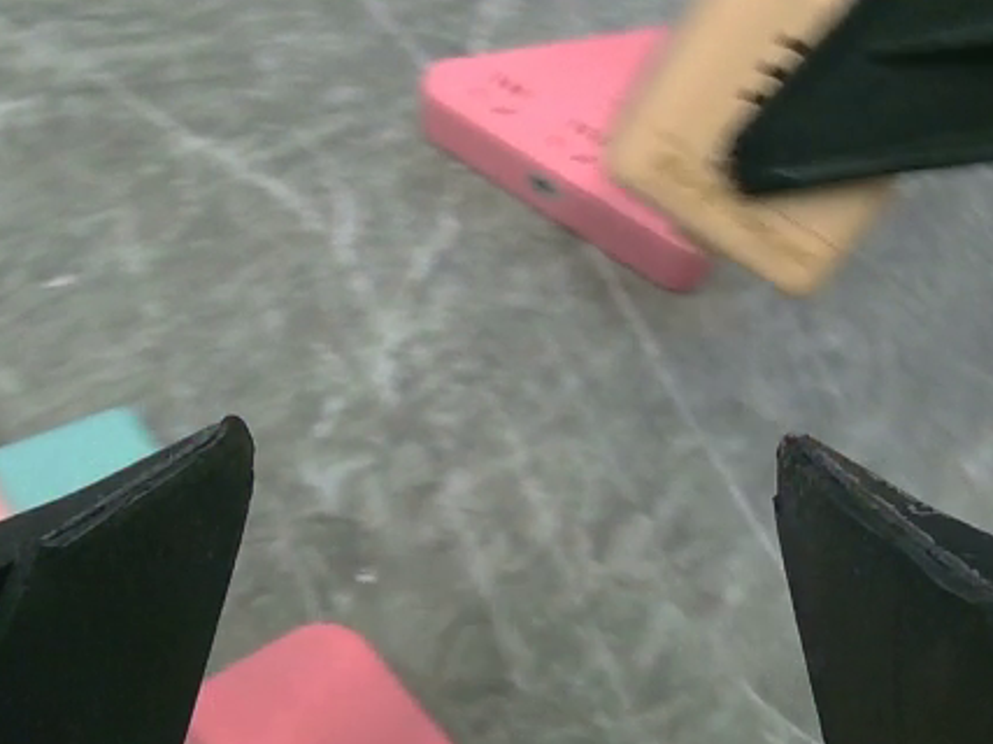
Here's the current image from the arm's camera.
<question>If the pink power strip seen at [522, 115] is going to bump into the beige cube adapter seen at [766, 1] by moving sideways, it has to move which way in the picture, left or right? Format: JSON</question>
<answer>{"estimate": "right"}</answer>
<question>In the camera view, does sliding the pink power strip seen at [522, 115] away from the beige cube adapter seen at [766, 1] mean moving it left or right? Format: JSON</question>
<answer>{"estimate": "left"}</answer>
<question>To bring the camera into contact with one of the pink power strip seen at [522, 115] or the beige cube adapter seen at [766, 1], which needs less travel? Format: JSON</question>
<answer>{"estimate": "the beige cube adapter"}</answer>
